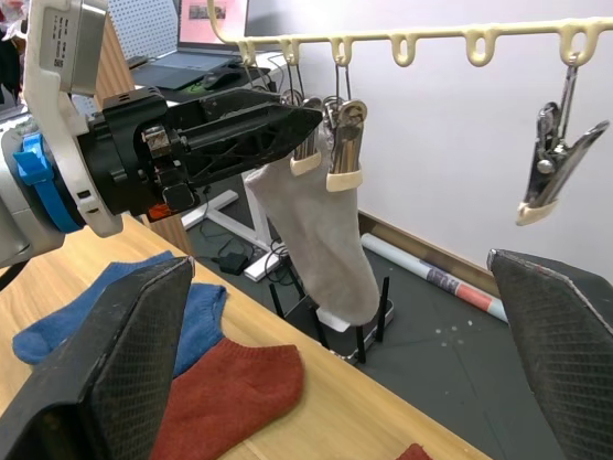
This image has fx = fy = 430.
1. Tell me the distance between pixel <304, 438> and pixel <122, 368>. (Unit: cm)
31.4 centimetres
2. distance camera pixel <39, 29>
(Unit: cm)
15.5 centimetres
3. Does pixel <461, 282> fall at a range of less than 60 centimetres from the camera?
no
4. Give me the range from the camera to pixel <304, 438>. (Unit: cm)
34.5 centimetres
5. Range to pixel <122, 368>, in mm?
67 millimetres
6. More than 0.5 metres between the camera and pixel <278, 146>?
no
